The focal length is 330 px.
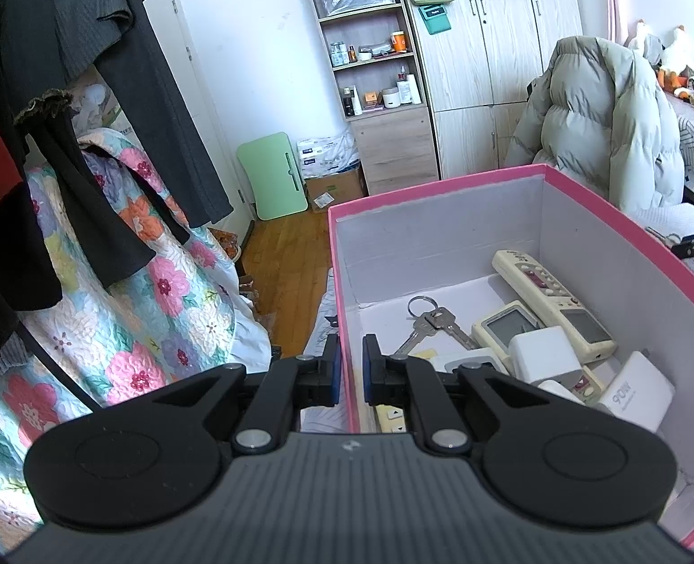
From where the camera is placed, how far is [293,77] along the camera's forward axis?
1799mm

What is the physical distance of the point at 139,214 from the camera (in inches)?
30.03

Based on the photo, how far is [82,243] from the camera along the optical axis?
562mm

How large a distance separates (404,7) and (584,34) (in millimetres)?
1178

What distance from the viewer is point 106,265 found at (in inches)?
23.72

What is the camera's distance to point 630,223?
159mm

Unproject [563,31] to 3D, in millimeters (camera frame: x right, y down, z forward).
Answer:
(1299, -1472, 1234)

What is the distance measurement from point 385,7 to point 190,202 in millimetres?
1488

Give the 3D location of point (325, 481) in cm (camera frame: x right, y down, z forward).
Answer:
(-0.4, 3.5, 5.1)

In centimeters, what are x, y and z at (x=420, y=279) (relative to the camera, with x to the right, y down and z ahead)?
(6.8, -0.2, 30.5)

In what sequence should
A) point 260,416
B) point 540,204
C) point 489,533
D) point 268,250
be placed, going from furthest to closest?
1. point 268,250
2. point 540,204
3. point 260,416
4. point 489,533

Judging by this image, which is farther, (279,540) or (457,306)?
(457,306)

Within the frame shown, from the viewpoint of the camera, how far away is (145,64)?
541 millimetres

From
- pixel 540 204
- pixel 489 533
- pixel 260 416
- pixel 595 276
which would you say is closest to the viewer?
pixel 489 533

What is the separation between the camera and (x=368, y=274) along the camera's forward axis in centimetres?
29.7

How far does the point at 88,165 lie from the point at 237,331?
668mm

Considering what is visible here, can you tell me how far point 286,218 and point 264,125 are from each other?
0.677 m

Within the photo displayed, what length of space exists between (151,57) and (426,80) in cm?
145.2

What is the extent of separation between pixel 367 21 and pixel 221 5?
95.4 cm

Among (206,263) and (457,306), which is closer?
(457,306)

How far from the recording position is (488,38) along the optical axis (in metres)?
1.339

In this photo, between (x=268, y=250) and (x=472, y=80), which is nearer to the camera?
(x=472, y=80)

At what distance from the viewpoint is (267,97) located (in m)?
1.885
